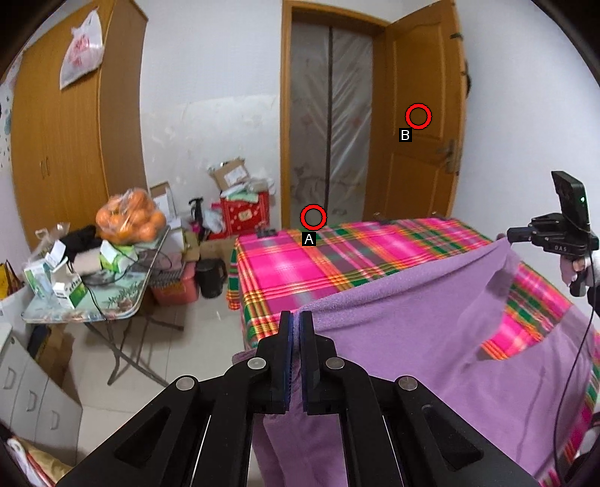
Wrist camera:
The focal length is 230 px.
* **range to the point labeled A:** 2.09 m
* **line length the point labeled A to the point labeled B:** 1.27 m
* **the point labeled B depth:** 1.12 m
